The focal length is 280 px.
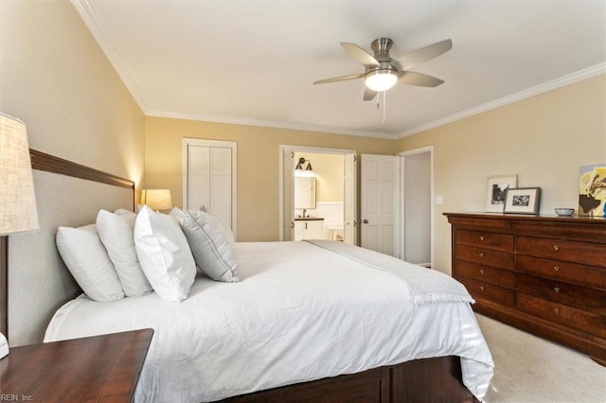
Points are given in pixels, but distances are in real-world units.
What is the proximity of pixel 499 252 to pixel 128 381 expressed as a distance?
334 centimetres

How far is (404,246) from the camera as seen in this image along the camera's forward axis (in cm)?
510

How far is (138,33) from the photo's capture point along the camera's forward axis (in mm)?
2100

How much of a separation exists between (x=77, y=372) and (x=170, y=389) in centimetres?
50

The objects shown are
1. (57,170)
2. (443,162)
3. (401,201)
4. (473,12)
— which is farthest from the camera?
(401,201)

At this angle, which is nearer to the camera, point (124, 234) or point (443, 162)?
point (124, 234)

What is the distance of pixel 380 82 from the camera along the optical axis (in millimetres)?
2160

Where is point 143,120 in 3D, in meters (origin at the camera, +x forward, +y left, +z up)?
(3.75, 2.13, 1.08)

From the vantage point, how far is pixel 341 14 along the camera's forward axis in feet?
6.16

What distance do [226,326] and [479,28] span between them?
253cm

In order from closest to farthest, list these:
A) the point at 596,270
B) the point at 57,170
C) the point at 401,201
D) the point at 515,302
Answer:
the point at 57,170 < the point at 596,270 < the point at 515,302 < the point at 401,201

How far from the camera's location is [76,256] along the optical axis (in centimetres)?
131

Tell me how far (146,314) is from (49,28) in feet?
4.95

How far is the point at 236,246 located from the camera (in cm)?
291

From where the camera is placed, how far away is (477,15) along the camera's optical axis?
188 centimetres

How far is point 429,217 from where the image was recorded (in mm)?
5500

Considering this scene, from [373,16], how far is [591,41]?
1.79 metres

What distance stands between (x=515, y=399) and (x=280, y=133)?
395 cm

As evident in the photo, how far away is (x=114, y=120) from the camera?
2.47m

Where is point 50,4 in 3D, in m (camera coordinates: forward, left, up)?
(1.43, 1.29, 1.01)

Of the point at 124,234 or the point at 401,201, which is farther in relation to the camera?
the point at 401,201

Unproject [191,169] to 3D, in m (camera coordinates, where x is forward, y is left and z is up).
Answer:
(4.06, 1.61, 0.46)

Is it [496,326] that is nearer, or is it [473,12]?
[473,12]
